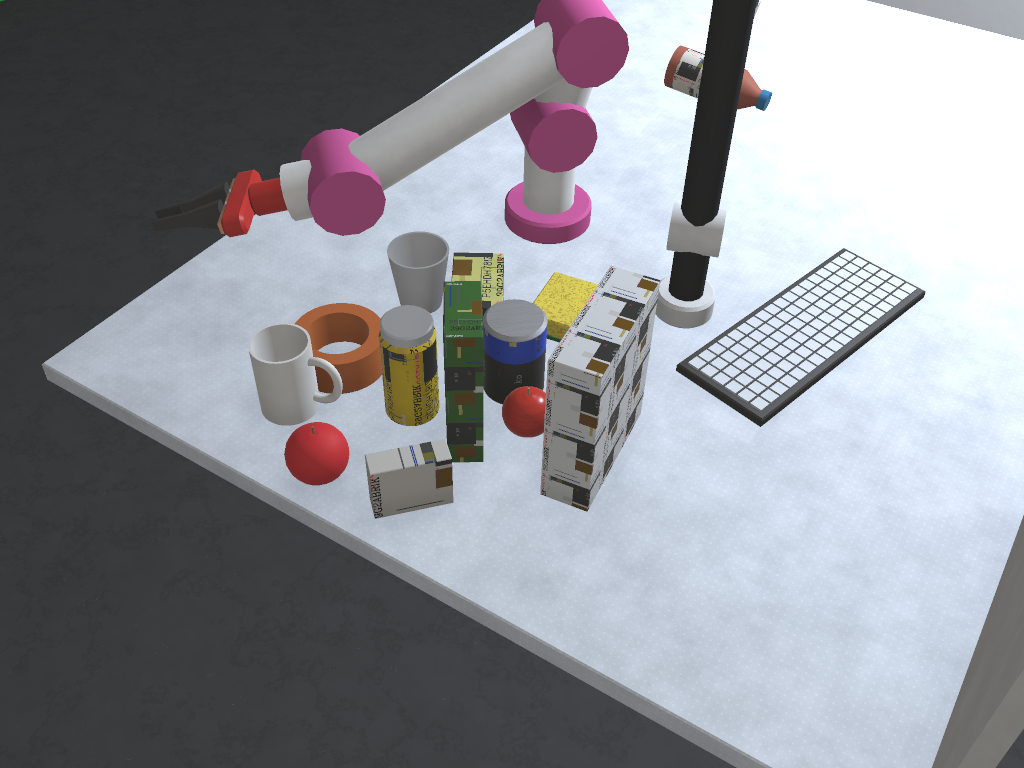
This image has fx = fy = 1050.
Q: Of the two, the box at pixel (x=463, y=369) and the cup at pixel (x=419, y=279), which one is farther back?
A: the cup
B: the box
A: A
Q: Tell me the distance between the box at pixel (x=463, y=369) and the spot at pixel (x=713, y=17).
A: 25.3 cm
B: 45.7 cm
A: B
Q: the depth at the spot at pixel (x=522, y=392)?
A: 119.4 cm
B: 63.8 cm
A: A
Q: How much distance separates the camera from the spot at pixel (x=370, y=143)?
A: 131.4 cm
B: 272.7 cm
C: 189.3 cm
D: 91.2 cm
A: A
Q: Straight-line distance, the cup at pixel (x=419, y=279) to the spot at pixel (x=431, y=330)?
A: 33.6 cm
B: 10.7 cm
C: 6.0 cm
D: 19.0 cm
A: D
